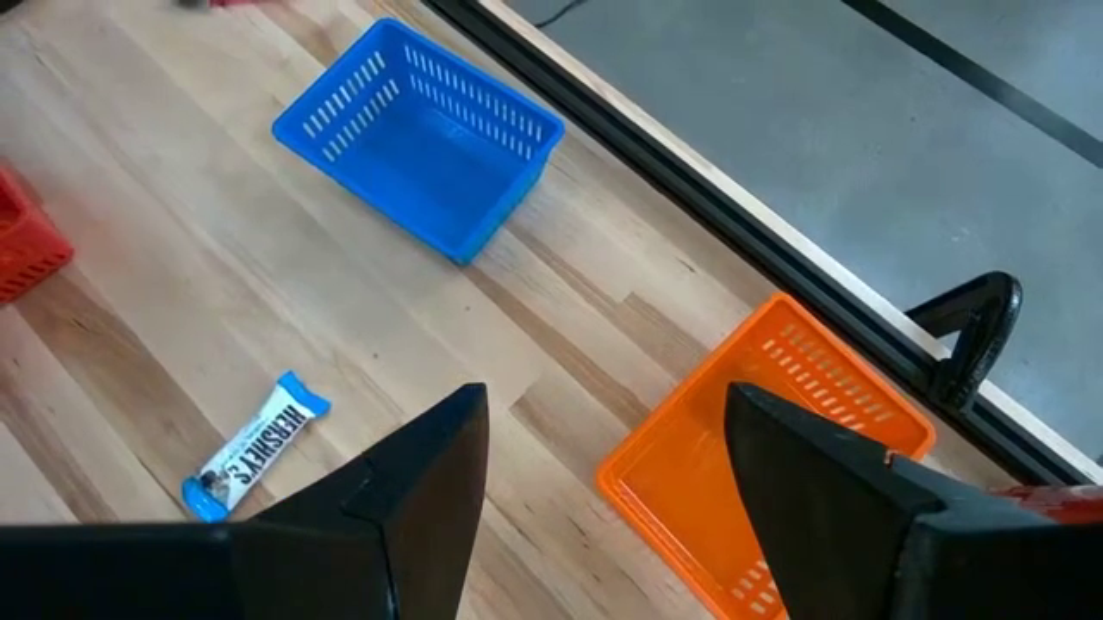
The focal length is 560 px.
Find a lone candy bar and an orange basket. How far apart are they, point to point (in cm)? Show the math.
Lone candy bar: pixel (255, 446), depth ≈ 33.0 cm
Orange basket: pixel (697, 469), depth ≈ 34.3 cm
Offset in the image plane ≈ 26.5 cm
Depth offset = 34.3 - 33.0 = 1.3 cm
Total distance = √(offset in the image plane² + depth offset²) = √(26.5² + 1.3²) = 26.5 cm
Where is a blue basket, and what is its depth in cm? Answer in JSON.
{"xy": [423, 138], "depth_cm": 41.0}
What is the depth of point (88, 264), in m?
0.38
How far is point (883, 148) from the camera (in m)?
1.43
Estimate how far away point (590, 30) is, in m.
1.53
